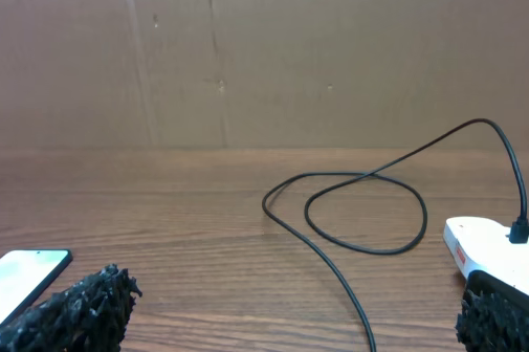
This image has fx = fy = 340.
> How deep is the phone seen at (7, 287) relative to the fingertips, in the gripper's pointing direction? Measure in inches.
6.9 inches.
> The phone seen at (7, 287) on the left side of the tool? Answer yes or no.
Yes.
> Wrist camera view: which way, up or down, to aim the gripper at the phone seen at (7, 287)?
Down.
